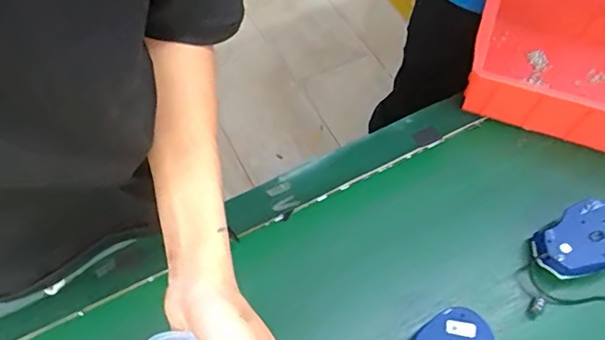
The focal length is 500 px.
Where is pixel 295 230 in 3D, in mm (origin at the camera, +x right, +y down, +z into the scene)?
(-9, 72, 591)

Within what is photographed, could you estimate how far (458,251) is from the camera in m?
0.603

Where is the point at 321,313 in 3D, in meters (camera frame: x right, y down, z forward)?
(0.020, 0.158, 0.543)

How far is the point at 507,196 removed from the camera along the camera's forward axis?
0.629m

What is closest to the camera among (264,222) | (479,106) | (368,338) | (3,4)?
(3,4)

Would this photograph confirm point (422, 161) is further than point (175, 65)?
Yes

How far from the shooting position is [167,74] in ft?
1.215

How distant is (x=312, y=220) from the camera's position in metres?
0.600

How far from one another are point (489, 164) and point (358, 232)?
0.646 ft

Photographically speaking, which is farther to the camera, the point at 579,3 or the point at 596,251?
the point at 579,3

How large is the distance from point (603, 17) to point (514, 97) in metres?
0.186

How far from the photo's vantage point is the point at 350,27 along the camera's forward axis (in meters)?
1.796

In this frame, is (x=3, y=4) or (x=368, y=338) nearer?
(x=3, y=4)

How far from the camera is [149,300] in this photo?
1.793ft

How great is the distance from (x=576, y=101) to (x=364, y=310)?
0.349 m

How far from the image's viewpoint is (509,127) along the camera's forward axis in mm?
662

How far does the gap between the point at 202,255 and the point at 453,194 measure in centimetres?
39.5

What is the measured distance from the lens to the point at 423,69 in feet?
2.857

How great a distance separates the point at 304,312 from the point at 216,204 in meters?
0.238

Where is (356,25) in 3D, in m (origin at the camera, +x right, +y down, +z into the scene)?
(0.191, -0.516, 1.785)

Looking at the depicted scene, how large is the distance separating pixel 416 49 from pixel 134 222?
2.015ft

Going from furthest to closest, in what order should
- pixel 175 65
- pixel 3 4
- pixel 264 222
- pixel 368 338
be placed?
pixel 264 222, pixel 368 338, pixel 175 65, pixel 3 4

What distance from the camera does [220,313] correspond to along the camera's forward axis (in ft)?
1.054
